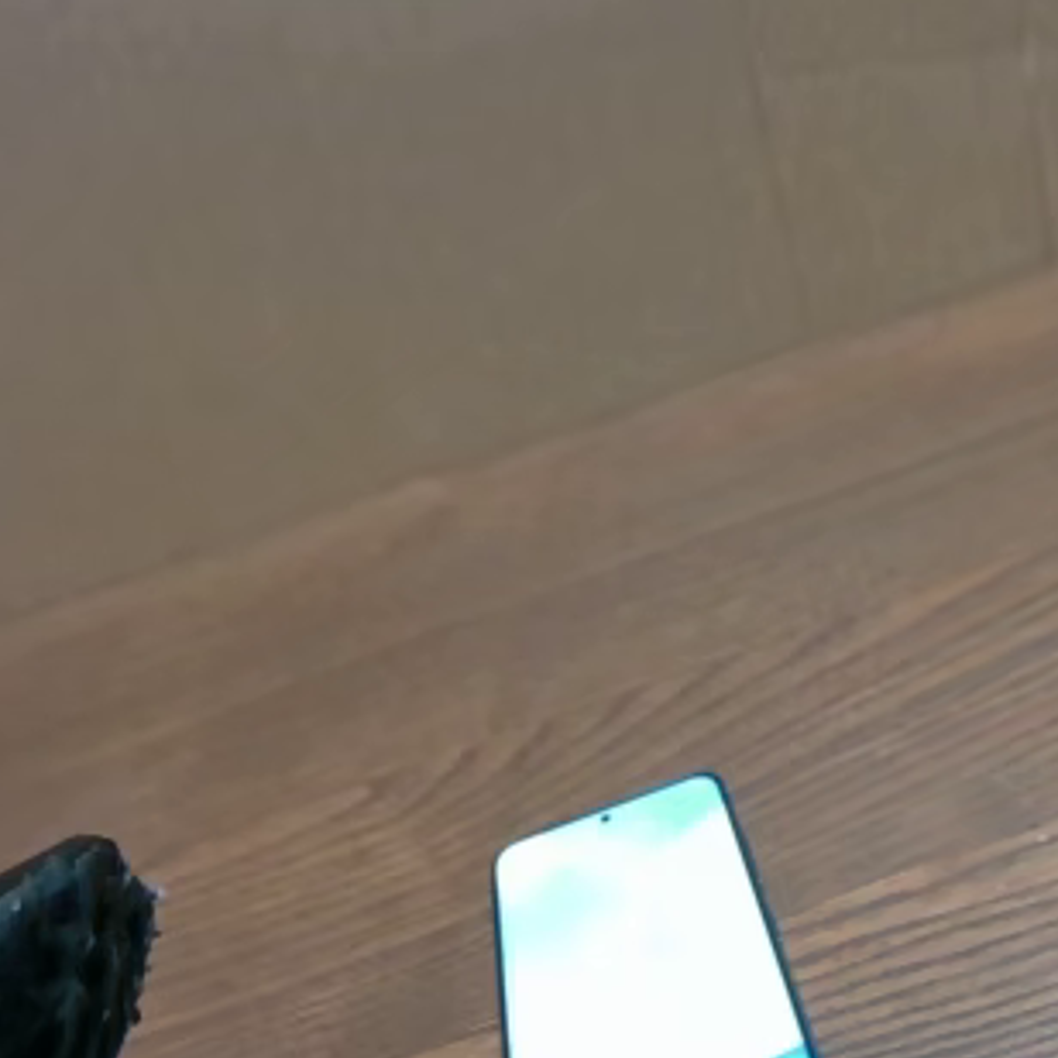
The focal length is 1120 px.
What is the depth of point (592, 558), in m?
0.501
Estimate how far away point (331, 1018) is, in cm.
31.6
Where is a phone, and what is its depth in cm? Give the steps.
Position in the image: (654, 1008)
Edge pixels: (507, 1036), (777, 944)
Size in pixels = √((777 - 507)² + (1036 - 944)²) = 285 px
Real size ≈ 7.4 cm
Distance = focal length · real size / size in pixels = 1120 · 7.4 / 285 = 29.1 cm
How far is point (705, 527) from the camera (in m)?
0.495
